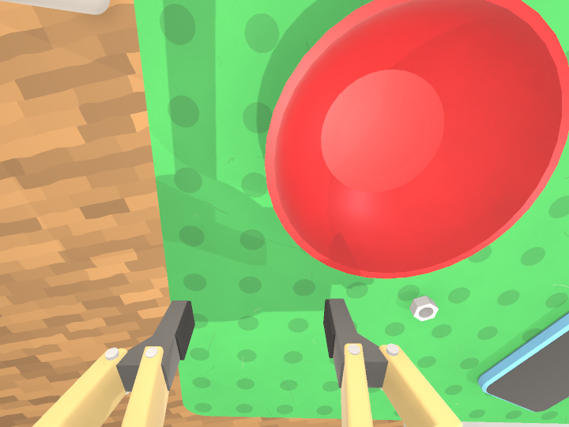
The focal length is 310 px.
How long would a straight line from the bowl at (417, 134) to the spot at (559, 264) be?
~125 millimetres

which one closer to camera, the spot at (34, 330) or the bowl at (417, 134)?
The bowl at (417, 134)

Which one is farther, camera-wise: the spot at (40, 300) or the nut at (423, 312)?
The spot at (40, 300)

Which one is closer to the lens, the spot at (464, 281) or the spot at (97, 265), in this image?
The spot at (464, 281)

